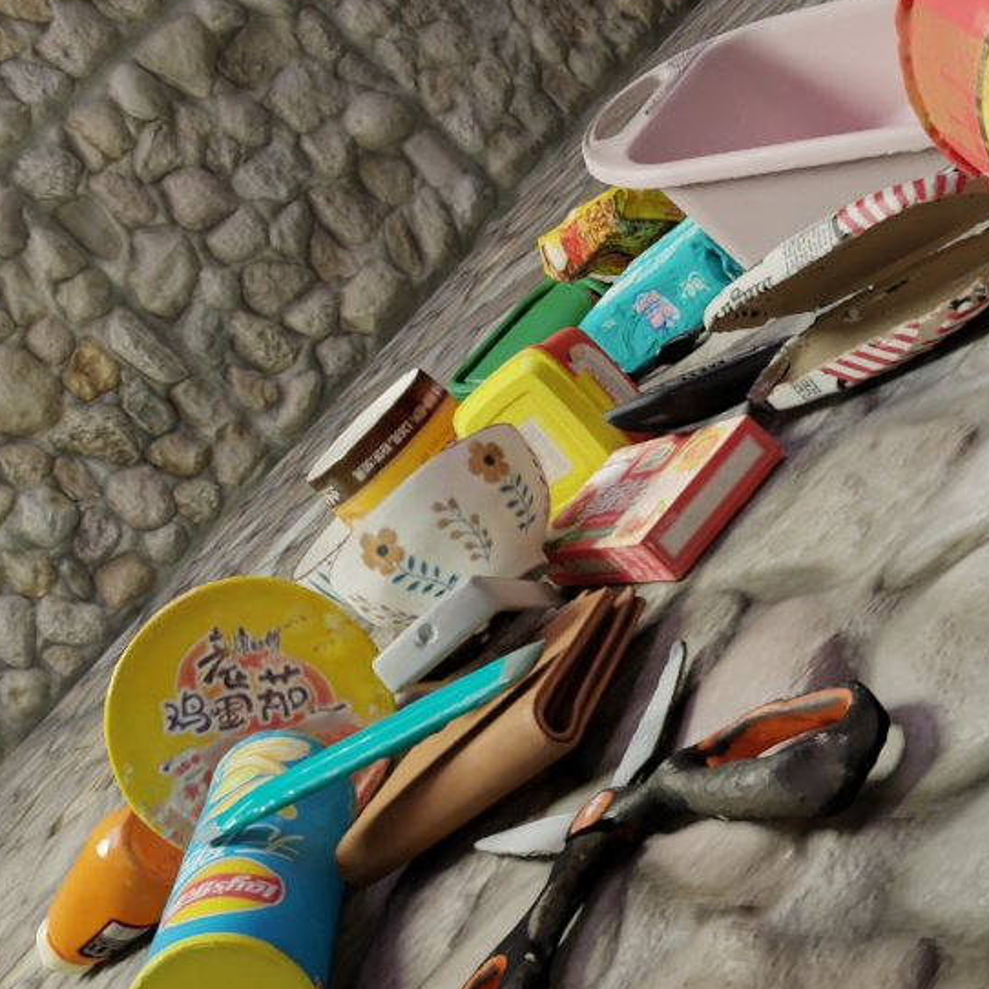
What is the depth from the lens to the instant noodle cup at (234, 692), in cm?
84.6
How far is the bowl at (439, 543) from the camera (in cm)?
77.4
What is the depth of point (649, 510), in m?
0.752
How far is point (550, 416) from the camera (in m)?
0.850
